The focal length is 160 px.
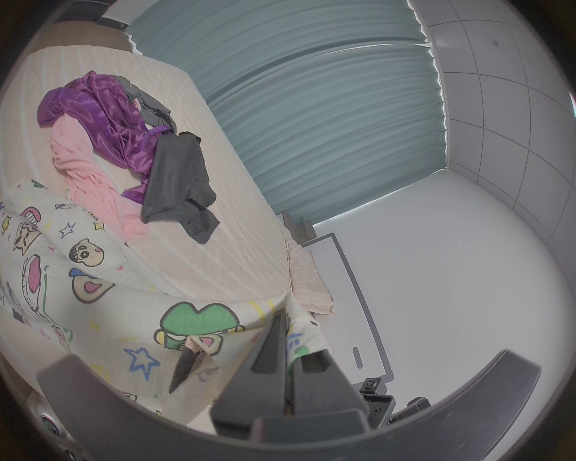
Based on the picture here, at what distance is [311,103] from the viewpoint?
1.175 m

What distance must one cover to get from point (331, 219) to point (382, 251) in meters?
0.788

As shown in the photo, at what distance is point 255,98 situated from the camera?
110.7cm

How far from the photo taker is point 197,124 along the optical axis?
663 mm

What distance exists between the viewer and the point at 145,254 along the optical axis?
260 millimetres

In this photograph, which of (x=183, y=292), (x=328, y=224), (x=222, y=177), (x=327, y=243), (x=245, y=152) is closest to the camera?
(x=183, y=292)

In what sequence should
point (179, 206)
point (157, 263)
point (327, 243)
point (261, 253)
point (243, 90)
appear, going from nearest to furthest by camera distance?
point (157, 263), point (179, 206), point (261, 253), point (243, 90), point (327, 243)

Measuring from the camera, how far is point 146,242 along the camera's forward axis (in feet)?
0.884

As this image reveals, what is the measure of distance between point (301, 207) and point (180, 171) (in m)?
1.615

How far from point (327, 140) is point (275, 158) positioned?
21.88 inches

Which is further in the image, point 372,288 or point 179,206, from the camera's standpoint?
point 372,288

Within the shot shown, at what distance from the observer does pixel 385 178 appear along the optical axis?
169.6 centimetres

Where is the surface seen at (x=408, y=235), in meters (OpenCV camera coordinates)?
(1.186, 0.045, 1.309)

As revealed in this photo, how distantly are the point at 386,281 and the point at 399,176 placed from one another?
1387mm

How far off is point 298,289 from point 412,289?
0.900 m

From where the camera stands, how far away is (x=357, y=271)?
51.62 inches

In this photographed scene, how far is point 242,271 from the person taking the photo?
59.5 cm

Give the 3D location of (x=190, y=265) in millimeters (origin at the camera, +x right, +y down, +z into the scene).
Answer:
(-258, 93, 368)

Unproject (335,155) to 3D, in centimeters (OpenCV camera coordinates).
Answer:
(49.9, -78.9, 150.3)

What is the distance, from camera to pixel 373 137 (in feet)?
4.551

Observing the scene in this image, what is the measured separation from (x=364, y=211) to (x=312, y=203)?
0.649 metres

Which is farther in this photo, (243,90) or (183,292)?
(243,90)

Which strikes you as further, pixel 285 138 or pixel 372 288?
pixel 285 138
